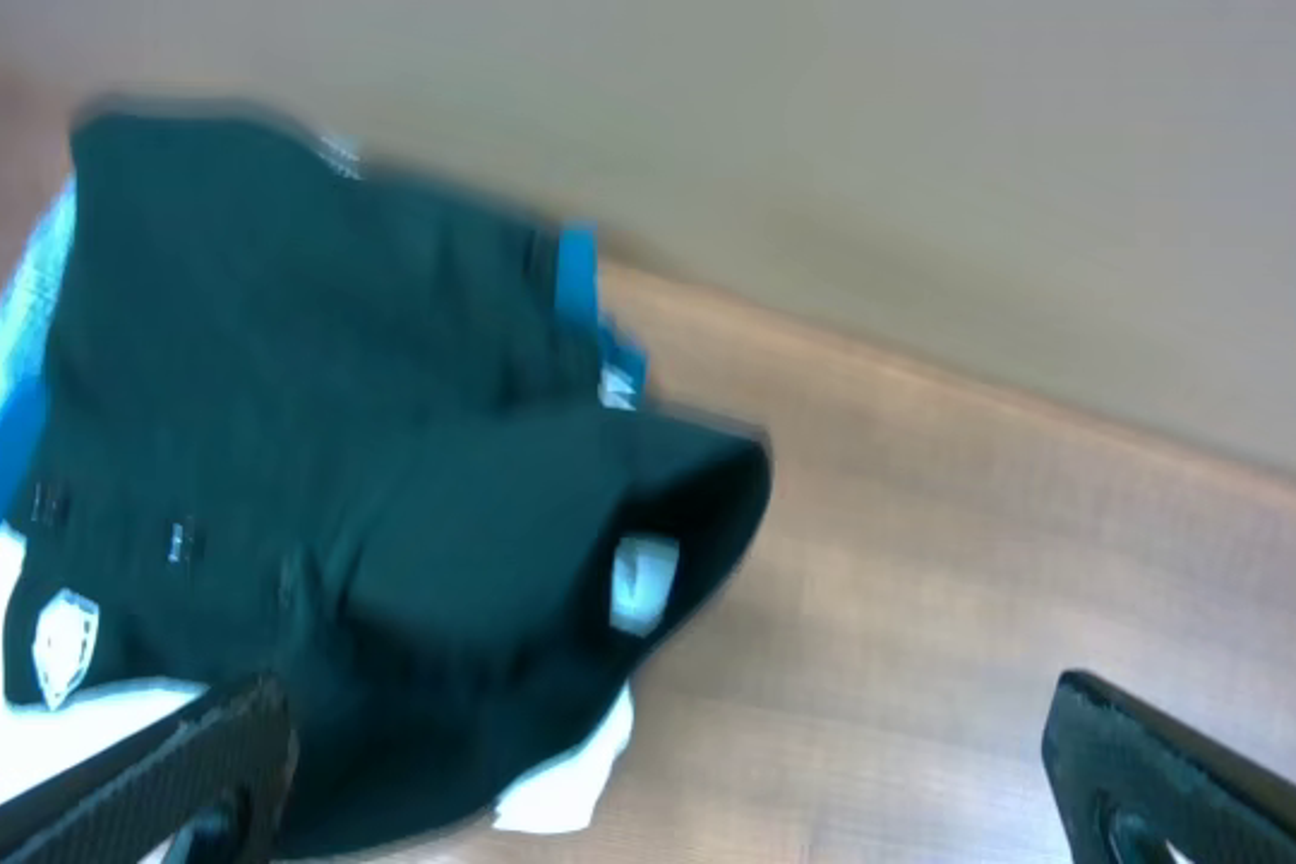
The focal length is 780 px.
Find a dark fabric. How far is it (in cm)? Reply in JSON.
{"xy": [342, 483], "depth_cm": 21.4}
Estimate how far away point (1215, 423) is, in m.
0.500
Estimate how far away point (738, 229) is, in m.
0.437
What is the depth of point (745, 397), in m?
0.465
